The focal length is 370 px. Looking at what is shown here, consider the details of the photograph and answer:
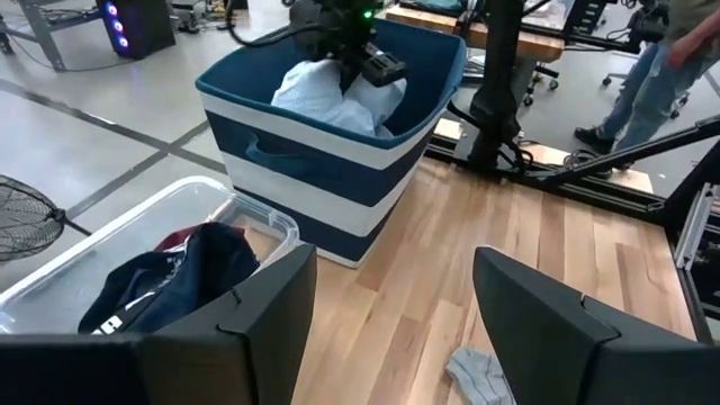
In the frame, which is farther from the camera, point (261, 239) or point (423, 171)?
point (423, 171)

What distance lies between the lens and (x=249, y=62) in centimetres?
54.3

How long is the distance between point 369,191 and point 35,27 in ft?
12.237

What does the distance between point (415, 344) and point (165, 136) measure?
2418 mm

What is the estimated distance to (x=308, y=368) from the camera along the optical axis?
46.5 centimetres

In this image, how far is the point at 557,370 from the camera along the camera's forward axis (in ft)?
0.223

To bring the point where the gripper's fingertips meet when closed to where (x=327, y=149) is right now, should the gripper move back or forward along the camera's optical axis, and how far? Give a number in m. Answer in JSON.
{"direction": "forward", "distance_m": 0.311}

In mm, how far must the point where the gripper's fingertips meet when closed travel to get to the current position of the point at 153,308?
327

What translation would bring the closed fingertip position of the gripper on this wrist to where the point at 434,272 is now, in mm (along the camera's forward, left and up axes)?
(487, -108, -91)

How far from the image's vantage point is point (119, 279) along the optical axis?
0.394 m

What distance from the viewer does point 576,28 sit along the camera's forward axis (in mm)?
1540

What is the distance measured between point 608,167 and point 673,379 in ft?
2.715

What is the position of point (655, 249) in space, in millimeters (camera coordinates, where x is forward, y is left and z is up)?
(678, -552, -82)

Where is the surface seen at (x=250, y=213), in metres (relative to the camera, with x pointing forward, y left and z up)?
(0.468, 0.144, -0.010)

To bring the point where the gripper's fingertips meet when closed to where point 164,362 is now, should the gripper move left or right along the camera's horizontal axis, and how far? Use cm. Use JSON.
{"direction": "left", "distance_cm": 3.1}

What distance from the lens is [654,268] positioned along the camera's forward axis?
2.105 ft

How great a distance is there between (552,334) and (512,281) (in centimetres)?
1.5

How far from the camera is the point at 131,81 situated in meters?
2.907

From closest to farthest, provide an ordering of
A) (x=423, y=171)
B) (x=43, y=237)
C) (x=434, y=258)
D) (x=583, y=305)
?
(x=583, y=305), (x=434, y=258), (x=423, y=171), (x=43, y=237)

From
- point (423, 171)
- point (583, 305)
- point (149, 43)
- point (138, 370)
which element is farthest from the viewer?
point (149, 43)

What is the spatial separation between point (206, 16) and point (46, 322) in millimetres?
4390

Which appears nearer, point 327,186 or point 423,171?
point 327,186

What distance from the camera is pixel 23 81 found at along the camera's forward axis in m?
2.766

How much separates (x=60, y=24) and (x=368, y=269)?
3.884 m

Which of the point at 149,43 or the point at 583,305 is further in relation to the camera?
the point at 149,43

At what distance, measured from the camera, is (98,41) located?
3.378m

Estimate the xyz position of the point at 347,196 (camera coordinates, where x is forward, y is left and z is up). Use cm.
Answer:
(46.6, 2.0, 1.2)
